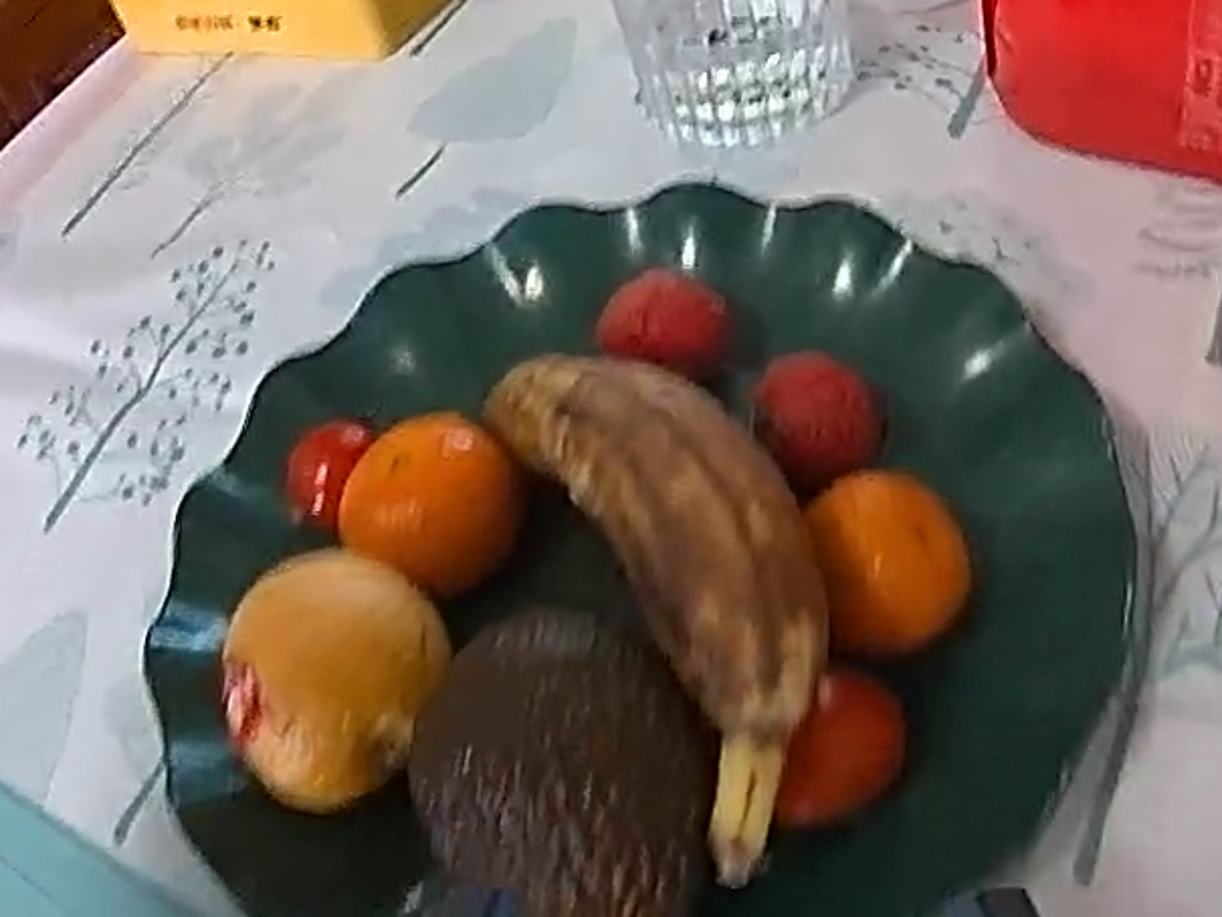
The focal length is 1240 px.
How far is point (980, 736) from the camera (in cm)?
25.9
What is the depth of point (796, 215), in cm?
33.7
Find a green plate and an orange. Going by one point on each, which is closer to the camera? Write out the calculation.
Green plate: pixel (994, 417), depth ≈ 30.1 cm
Orange: pixel (883, 534), depth ≈ 26.3 cm
Comparison: 26.3 < 30.1
Closer to the camera: orange
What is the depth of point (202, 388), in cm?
37.6
